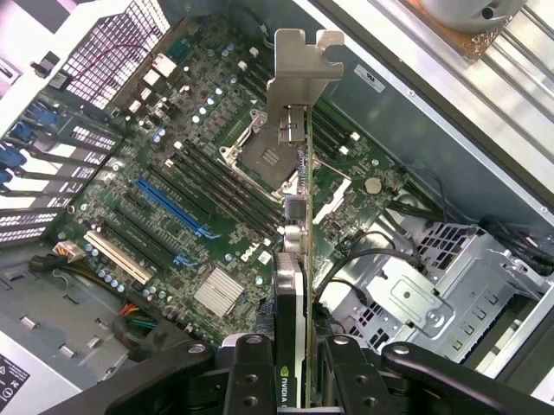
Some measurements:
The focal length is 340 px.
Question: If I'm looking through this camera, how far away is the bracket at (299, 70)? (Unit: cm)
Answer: Roughly 12.8 cm.

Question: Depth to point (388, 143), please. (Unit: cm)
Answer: It's about 37.5 cm away.

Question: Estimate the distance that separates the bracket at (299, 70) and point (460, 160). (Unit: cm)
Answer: The distance is about 20.8 cm.

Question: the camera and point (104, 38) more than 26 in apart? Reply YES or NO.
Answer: NO.

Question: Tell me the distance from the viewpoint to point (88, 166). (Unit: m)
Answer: It's roughly 0.360 m from the lens.

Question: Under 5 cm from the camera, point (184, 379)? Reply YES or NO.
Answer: NO.

